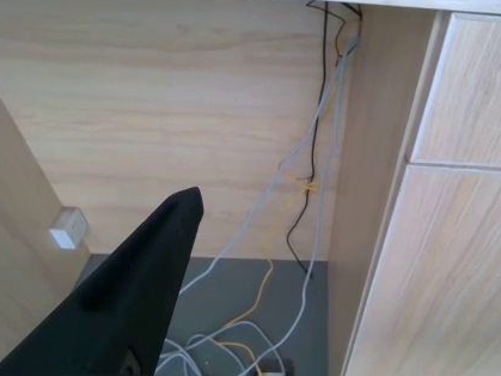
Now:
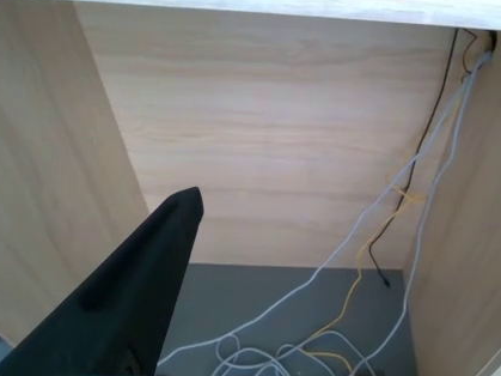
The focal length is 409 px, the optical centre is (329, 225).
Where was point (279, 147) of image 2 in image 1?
[176, 135]
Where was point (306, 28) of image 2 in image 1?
[177, 12]
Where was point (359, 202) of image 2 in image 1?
[269, 192]
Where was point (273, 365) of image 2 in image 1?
[180, 355]
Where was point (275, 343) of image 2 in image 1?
[187, 333]
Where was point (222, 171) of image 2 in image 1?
[126, 159]
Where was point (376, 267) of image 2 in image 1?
[295, 258]
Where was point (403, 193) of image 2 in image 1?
[305, 182]
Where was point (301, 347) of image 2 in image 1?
[213, 337]
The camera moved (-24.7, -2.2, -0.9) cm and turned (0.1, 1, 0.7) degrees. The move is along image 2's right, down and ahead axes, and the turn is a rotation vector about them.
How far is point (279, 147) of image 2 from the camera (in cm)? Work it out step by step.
In image 1: (176, 135)
Lens distortion: small
With the camera's turn undone = (176, 135) rotated by (-0.1, -1, -0.7) degrees = (167, 137)
Parallax in x = 167 − 279 = -112 px
Pixels from centre = 167 − 329 = -162 px
Depth = (focal length × move right − pixels from centre × move ahead) / parallax = (409 × (-24.7) − (-162) × (-0.9)) / (-112) = (-10102.3 − 145.8) / (-112) = -10248.1 / (-112) = 91.5 cm
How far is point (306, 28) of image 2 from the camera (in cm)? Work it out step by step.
In image 1: (177, 12)
Lens distortion: small
With the camera's turn undone = (177, 12) rotated by (-0.1, -1, -0.7) degrees = (166, 13)
Parallax in x = 166 − 306 = -140 px
Pixels from centre = 166 − 329 = -163 px
Depth = (focal length × move right − pixels from centre × move ahead) / parallax = (409 × (-24.7) − (-163) × (-0.9)) / (-140) = (-10102.3 − 146.7) / (-140) = -10249 / (-140) = 73.2 cm
